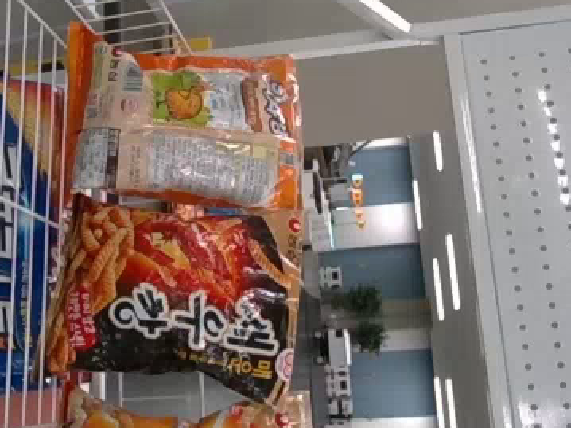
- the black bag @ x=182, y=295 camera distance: 19.8 inches.
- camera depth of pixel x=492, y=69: 23.0 inches.
